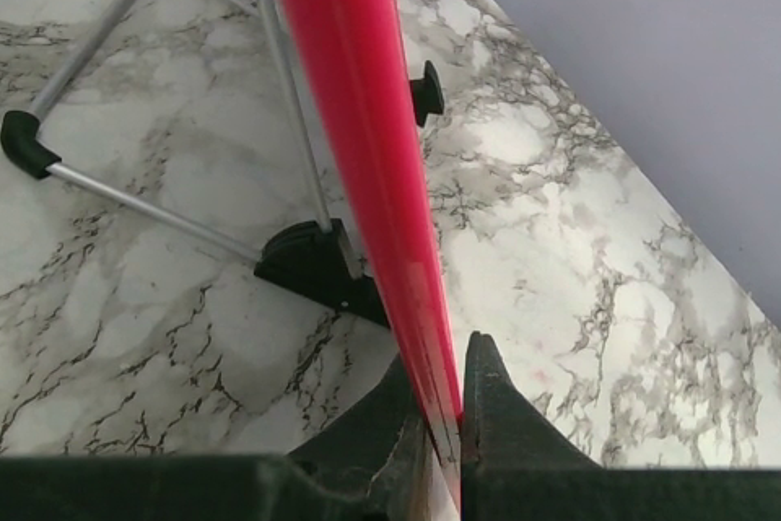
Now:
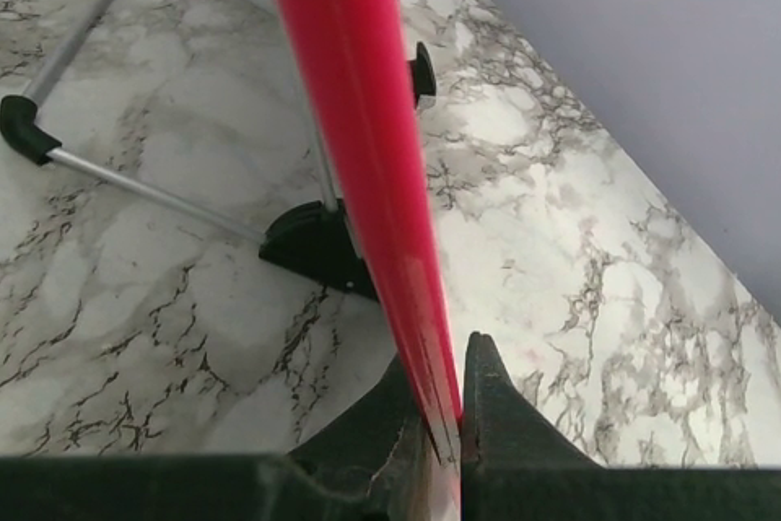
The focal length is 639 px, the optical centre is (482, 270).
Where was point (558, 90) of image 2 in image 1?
[575, 108]
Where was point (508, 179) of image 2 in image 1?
[522, 199]
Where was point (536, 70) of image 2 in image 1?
[552, 88]
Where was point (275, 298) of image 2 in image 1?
[289, 319]
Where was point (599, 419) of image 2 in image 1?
[607, 441]
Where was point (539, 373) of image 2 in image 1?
[548, 394]
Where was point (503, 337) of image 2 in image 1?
[513, 357]
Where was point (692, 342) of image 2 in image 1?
[703, 363]
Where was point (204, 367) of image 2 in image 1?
[218, 387]
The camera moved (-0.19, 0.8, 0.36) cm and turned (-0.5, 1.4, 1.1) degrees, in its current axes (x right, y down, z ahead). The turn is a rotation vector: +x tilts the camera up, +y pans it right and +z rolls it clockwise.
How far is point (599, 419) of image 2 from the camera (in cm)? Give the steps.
Same point in image 1: (607, 441)
Lens distortion: small
Without the rotation = (607, 441) rotated by (0.5, -1.4, -1.1) degrees = (594, 432)
Parallax in y = 432 - 419 = 13 px
Pixels from centre = 432 - 270 = 162 px
Depth = (focal length * move down - pixels from centre * move ahead) / parallax = (639 * 0.8 - 162 * 0.36) / 13 = (511.2 - 58.32) / 13 = 452.88 / 13 = 34.8 cm
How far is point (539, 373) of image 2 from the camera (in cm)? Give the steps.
Same point in image 1: (548, 394)
Lens distortion: small
Without the rotation = (548, 394) rotated by (0.5, -1.4, -1.1) degrees = (534, 387)
Parallax in y = 387 - 373 = 14 px
Pixels from centre = 387 - 270 = 117 px
Depth = (focal length * move down - pixels from centre * move ahead) / parallax = (639 * 0.8 - 117 * 0.36) / 14 = (511.2 - 42.12) / 14 = 469.08 / 14 = 33.5 cm
